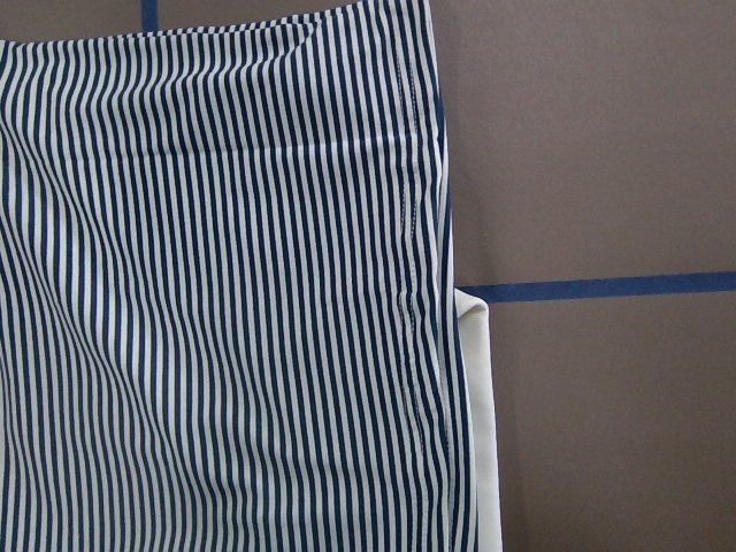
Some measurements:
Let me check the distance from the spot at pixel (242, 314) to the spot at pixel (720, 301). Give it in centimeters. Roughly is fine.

25 cm

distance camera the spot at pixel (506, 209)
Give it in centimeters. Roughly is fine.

29 cm

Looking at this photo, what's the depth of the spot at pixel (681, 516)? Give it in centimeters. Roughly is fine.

27 cm

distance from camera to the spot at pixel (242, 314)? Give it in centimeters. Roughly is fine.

29 cm

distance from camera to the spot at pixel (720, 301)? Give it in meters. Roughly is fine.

0.27 m

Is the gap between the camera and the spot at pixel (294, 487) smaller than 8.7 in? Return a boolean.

false

